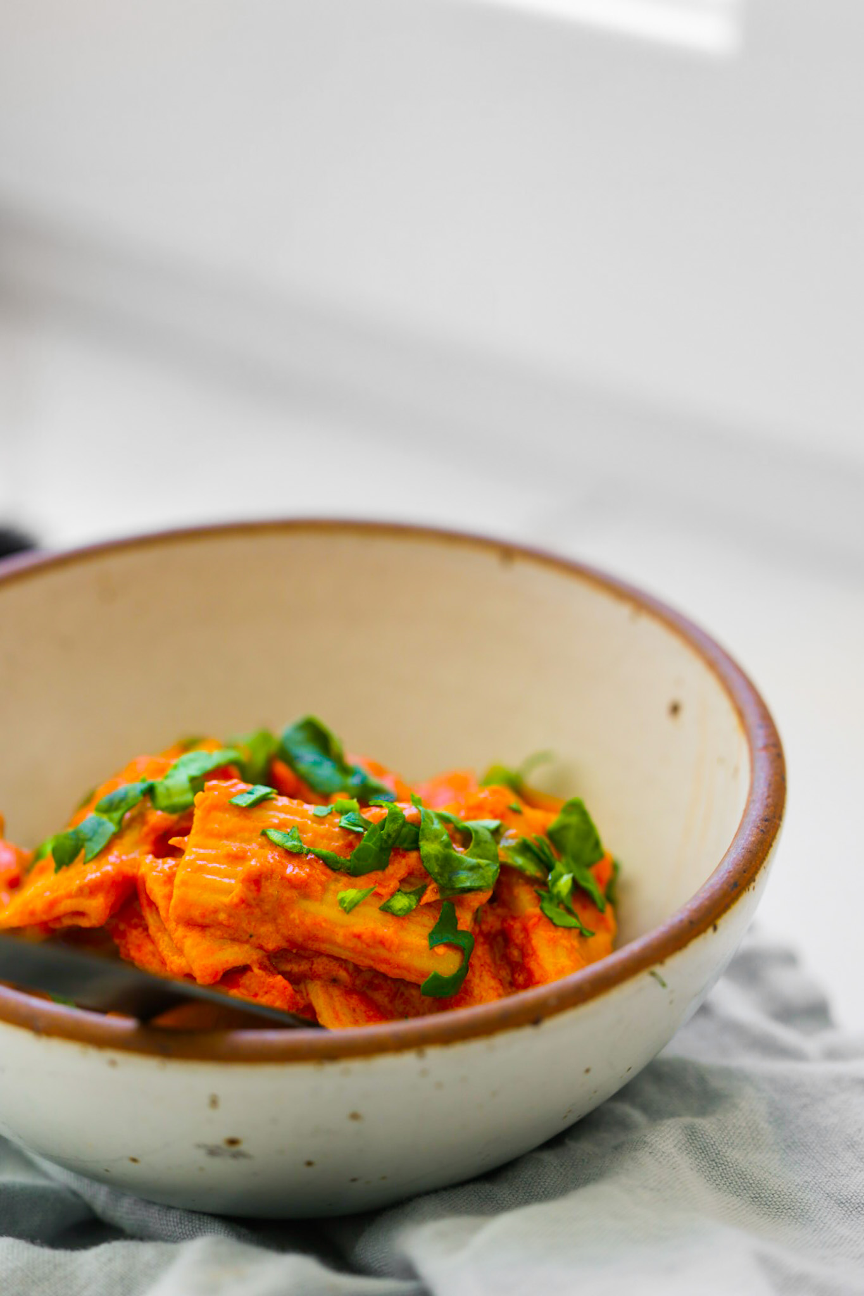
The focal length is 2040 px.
From where the camera sits, does the spot at <350, 568> lie nearer than the green herb garnish seen at <326, 762>? Write 1 for yes and 0 for no.
0
If I'm looking through this camera, how far away is the spot at <269, 714>?
480 mm
Estimate depth: the spot at <414, 1002>.
360 mm
What depth does the camera see the spot at <361, 953> at?
354 mm
Estimate how far the spot at <269, 714> lies from the green herb garnish seen at <326, 762> in the physical scene.
74 mm
